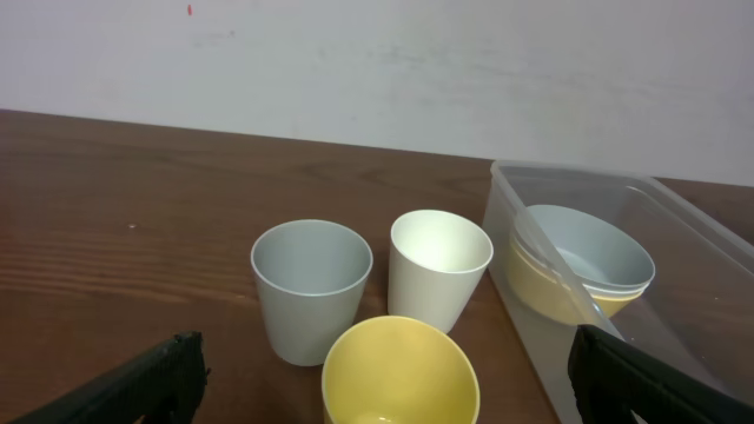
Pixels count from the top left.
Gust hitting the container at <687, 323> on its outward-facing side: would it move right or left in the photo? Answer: left
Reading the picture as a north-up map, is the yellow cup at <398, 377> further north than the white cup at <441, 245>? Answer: no
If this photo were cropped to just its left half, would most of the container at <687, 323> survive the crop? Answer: no
